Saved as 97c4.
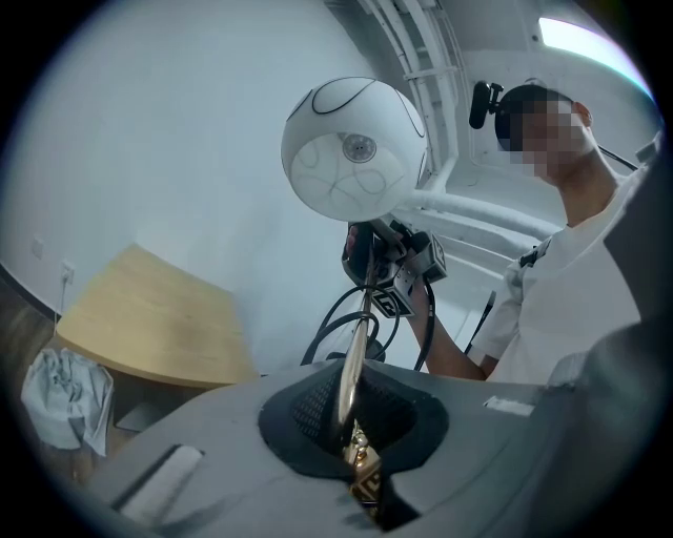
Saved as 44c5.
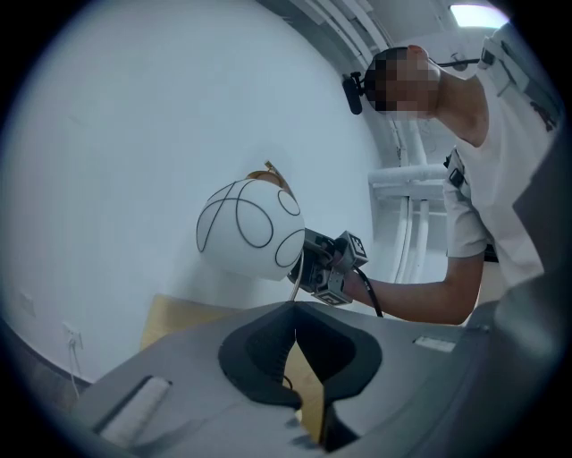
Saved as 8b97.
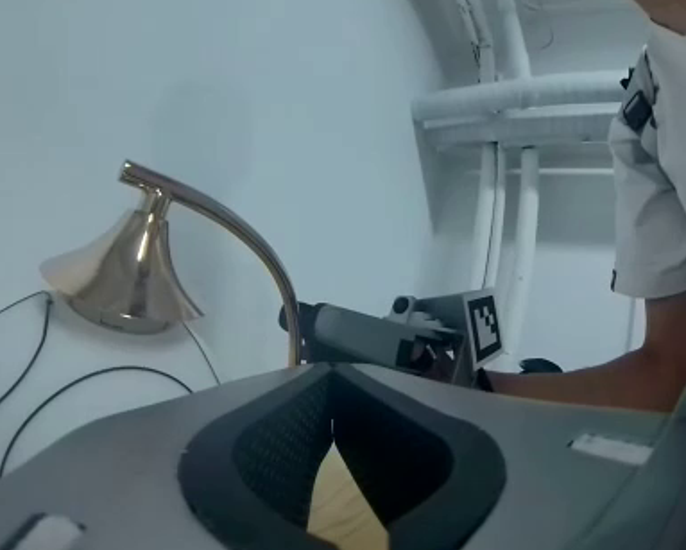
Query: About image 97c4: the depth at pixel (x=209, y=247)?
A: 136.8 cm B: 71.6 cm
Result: B
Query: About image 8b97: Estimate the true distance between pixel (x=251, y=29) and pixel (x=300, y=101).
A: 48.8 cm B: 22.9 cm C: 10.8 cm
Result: B
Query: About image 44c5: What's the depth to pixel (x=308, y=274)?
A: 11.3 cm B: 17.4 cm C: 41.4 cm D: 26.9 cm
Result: D
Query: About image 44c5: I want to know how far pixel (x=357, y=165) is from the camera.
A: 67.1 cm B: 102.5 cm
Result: B
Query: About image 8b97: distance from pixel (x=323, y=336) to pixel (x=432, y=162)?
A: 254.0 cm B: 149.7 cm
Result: B
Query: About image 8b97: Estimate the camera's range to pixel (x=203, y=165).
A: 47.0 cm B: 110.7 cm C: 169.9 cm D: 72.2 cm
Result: A
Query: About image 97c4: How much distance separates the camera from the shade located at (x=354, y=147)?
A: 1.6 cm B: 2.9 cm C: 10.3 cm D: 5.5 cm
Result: C
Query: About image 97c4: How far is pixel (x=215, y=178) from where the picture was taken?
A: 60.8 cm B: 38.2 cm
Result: A
